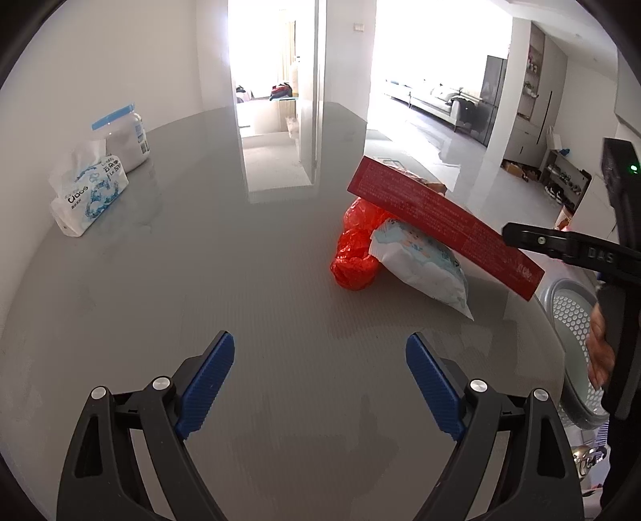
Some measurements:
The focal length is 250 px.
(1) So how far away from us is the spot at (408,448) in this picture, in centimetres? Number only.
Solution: 12.9
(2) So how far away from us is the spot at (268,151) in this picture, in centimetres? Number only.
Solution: 43.6
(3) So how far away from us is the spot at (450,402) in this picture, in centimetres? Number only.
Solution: 6.6
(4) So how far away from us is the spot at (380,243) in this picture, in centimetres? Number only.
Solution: 17.8
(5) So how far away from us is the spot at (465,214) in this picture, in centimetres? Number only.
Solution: 18.0
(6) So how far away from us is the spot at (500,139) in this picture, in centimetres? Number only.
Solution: 237.5
